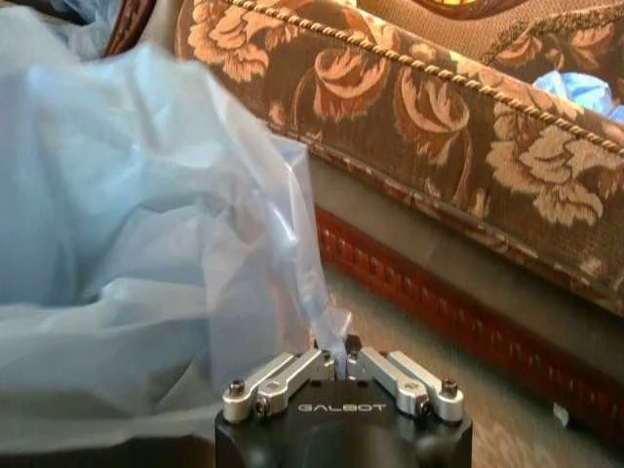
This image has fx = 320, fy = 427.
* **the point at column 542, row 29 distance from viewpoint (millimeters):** 1018
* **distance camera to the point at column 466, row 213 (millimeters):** 547
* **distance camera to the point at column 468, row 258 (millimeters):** 649
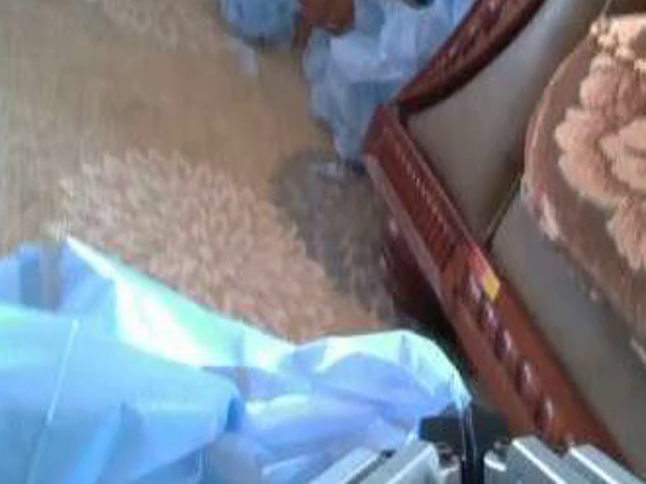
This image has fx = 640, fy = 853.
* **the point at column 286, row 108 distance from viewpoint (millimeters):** 1174
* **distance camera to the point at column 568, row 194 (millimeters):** 565
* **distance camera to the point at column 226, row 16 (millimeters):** 1263
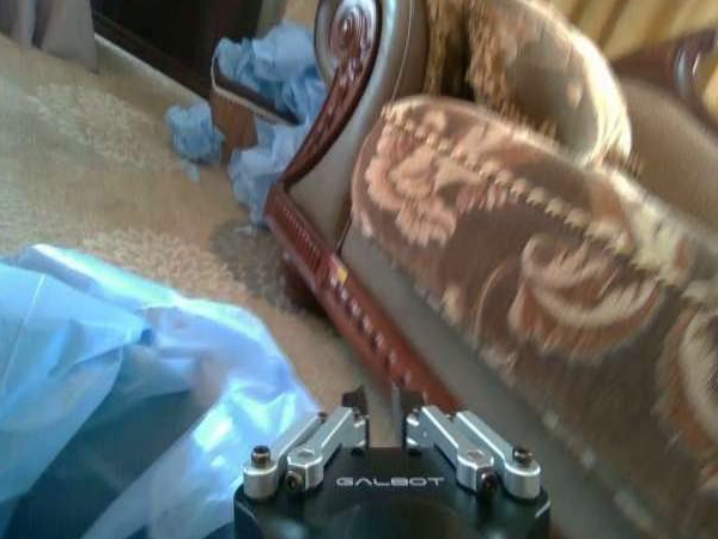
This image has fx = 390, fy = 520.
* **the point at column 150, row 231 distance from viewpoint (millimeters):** 856
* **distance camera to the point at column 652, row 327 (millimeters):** 379
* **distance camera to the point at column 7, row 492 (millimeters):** 209
